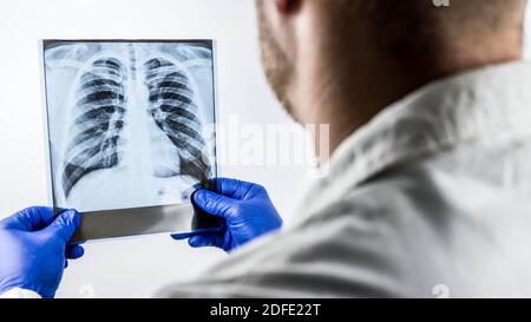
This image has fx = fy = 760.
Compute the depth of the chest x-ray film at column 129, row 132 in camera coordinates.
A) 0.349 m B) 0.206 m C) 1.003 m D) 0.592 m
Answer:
C) 1.003 m
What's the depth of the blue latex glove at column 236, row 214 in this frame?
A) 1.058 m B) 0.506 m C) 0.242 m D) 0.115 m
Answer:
A) 1.058 m
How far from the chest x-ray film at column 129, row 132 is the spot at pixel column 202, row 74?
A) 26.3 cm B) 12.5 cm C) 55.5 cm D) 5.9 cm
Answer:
B) 12.5 cm
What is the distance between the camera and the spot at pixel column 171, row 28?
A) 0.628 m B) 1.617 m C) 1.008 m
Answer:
C) 1.008 m
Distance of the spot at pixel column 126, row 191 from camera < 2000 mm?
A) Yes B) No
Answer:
A) Yes
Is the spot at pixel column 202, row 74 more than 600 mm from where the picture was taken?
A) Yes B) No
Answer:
A) Yes
